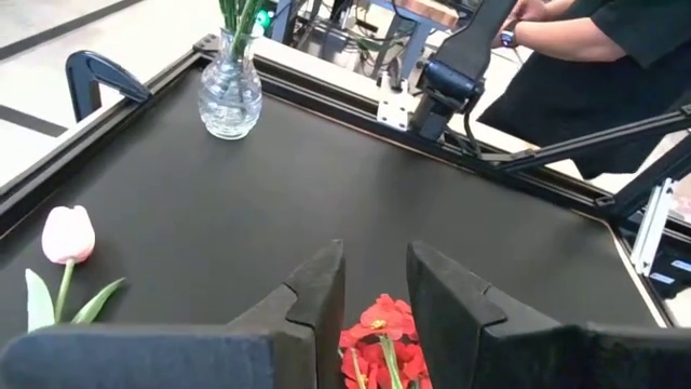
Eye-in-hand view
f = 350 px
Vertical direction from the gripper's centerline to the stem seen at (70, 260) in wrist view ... down
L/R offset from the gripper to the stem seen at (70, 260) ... left: 22 centimetres
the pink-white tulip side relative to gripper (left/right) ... left
